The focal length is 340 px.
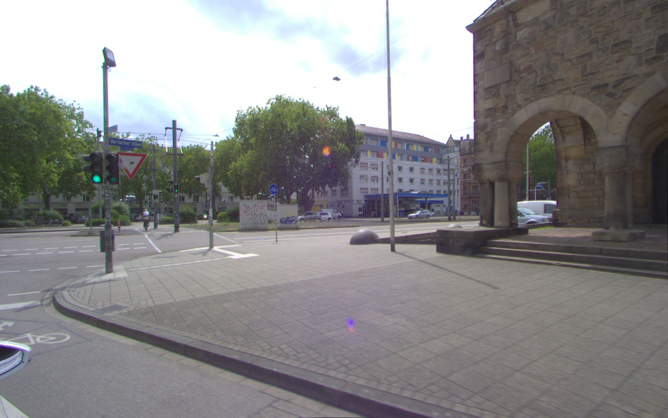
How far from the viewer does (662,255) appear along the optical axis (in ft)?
20.6

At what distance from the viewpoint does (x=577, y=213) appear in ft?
42.7

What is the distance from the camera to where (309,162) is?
213 feet

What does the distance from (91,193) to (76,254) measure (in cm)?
7696

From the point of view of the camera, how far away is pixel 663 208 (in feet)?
38.7

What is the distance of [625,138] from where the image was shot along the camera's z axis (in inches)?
300

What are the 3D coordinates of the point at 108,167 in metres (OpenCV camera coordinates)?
(-6.31, -1.30, 9.52)

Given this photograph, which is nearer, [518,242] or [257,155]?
[518,242]

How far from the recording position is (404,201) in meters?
76.7

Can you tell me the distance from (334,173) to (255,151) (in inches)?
604

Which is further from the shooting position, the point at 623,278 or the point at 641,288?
the point at 623,278

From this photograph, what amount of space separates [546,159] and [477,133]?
80890 millimetres

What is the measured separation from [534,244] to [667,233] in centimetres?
507

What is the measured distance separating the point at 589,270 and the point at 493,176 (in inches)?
161

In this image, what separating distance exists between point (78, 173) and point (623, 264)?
82.2m

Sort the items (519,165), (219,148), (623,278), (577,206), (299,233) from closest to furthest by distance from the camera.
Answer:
(623,278) < (519,165) < (577,206) < (299,233) < (219,148)

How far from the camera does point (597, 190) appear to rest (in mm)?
12576

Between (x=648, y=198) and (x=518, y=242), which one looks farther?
(x=648, y=198)

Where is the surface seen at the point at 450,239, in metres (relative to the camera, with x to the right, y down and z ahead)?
(3.23, 0.63, 9.48)

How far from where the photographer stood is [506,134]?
387 inches

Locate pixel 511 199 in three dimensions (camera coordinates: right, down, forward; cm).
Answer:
(537, -45, 1035)

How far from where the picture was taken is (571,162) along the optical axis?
13.3m

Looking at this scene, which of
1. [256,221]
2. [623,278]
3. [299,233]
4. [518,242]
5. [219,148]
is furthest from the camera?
[219,148]
